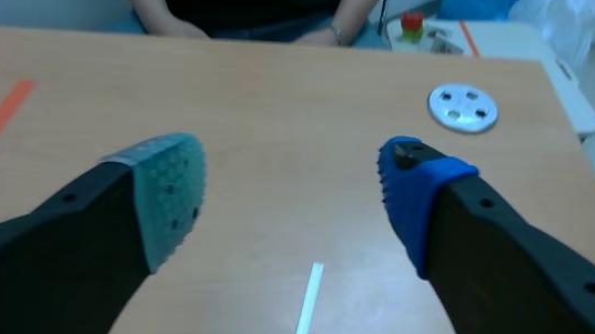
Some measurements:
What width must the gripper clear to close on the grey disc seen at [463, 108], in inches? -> 3 in.
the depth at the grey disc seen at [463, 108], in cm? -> 47 cm.
